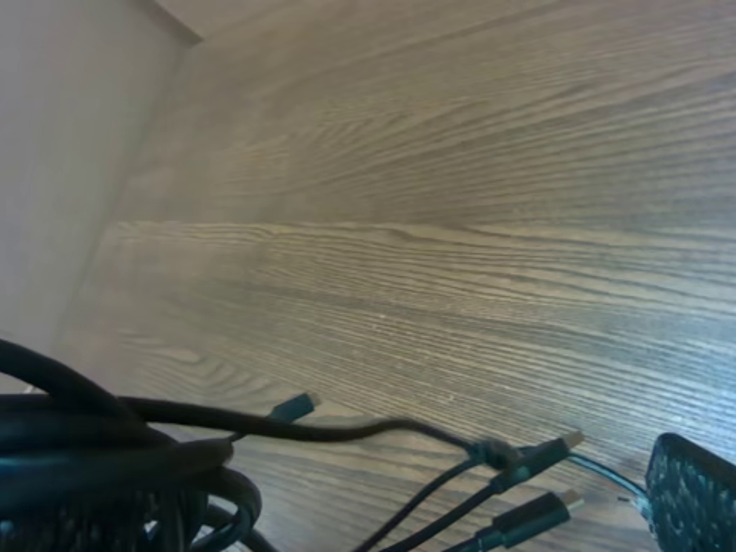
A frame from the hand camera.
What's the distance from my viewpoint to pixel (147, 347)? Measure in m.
0.667 m
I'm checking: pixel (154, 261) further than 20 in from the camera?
yes
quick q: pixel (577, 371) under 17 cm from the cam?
no
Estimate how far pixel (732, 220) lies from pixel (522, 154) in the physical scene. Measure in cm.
15.7 cm
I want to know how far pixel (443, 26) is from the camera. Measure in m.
0.503 m
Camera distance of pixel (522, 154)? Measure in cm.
38.2 cm
